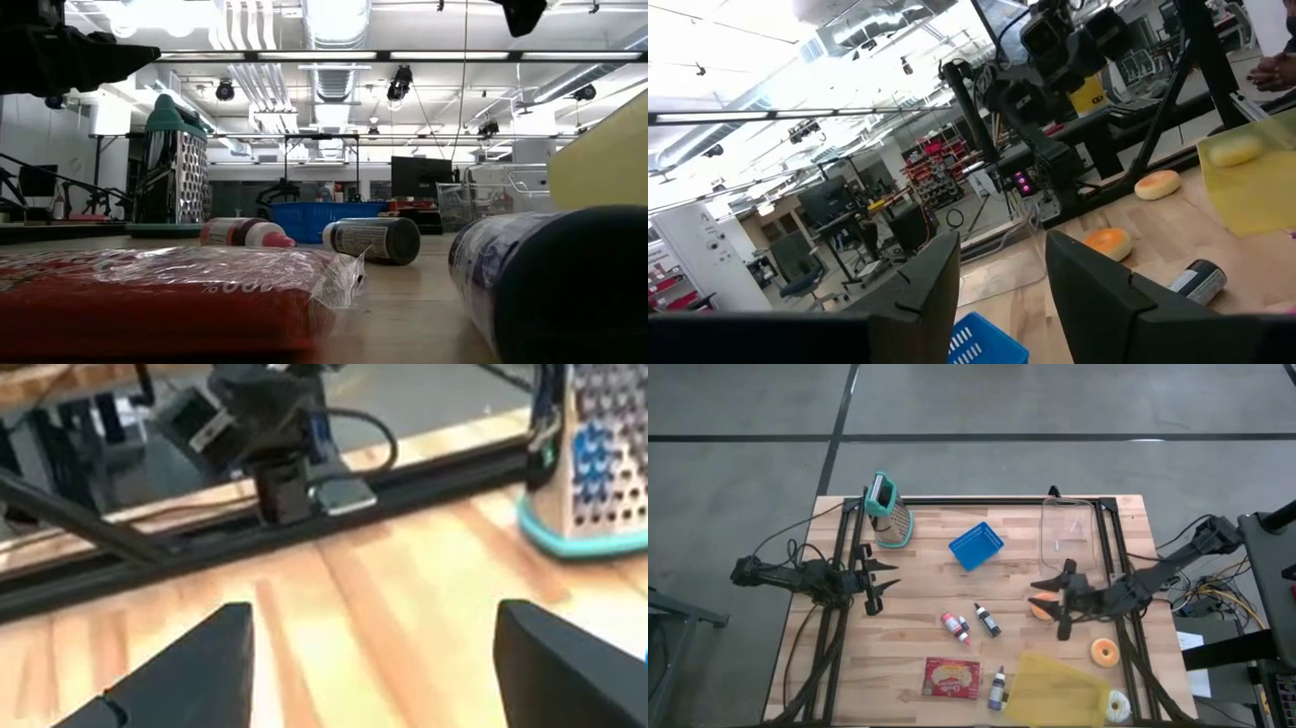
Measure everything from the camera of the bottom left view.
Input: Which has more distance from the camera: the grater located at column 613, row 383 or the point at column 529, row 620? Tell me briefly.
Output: The grater located at column 613, row 383.
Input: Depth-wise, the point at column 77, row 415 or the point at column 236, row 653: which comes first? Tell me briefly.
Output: It's the point at column 236, row 653.
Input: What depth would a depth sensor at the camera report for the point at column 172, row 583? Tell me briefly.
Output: About 69.6 centimetres.
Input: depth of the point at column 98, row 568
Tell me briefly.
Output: It's 70.8 centimetres away.
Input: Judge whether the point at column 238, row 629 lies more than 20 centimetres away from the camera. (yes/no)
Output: No
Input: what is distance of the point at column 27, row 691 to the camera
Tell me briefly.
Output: About 58.4 centimetres.
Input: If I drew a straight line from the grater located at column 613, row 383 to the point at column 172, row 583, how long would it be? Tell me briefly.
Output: Roughly 42.6 centimetres in a straight line.
